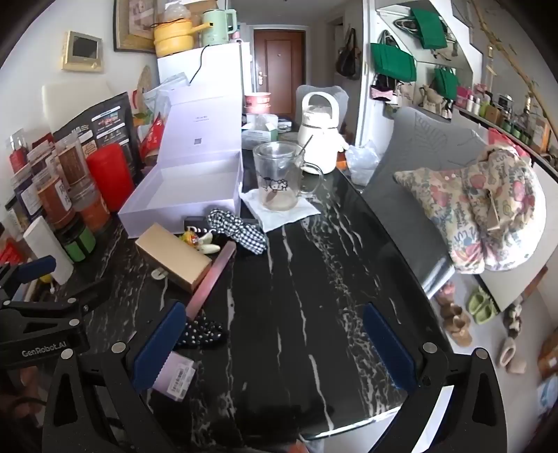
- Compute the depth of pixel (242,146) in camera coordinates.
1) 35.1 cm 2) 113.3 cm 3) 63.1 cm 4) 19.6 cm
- 3
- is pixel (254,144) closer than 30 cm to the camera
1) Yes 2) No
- 2
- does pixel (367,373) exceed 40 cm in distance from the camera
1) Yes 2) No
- 2
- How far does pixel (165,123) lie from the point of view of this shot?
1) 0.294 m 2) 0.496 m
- 2
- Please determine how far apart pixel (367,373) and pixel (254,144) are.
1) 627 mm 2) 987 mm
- 1
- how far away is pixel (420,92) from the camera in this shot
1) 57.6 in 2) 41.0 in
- 1
